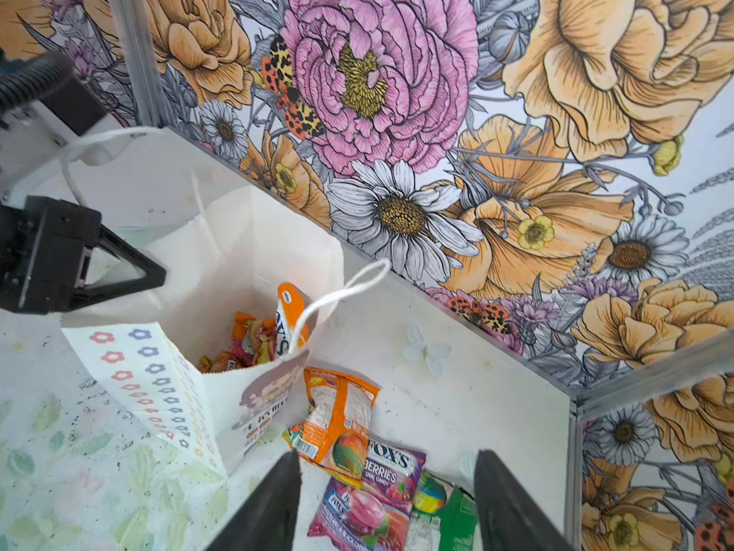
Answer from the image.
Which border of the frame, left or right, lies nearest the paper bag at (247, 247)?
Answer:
Left.
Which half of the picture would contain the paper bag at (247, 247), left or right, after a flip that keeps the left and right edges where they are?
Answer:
Left.
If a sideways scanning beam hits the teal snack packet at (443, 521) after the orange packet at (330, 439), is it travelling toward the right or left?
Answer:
Right.
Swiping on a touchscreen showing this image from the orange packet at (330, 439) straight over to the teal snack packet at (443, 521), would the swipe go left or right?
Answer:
Right.
